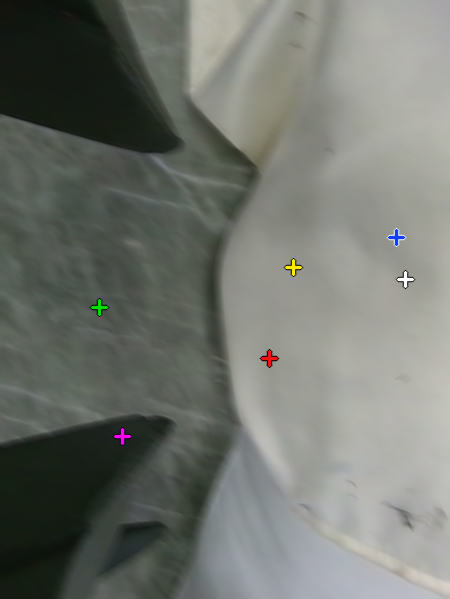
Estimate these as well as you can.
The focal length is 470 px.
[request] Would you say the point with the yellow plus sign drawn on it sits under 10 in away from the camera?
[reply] yes
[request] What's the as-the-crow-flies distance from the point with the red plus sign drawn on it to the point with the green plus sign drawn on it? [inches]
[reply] About 6.3 in.
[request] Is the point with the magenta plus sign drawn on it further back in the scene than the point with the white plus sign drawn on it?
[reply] no
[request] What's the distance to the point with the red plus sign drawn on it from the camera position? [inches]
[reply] The camera is 8.6 in from the point with the red plus sign drawn on it.
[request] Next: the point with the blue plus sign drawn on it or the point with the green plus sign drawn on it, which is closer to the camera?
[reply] The point with the blue plus sign drawn on it is closer.
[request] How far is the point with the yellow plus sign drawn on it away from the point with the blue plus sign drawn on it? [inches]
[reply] Approximately 1.9 in.
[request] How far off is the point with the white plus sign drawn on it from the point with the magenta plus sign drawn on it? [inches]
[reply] Roughly 4.8 in in a straight line.
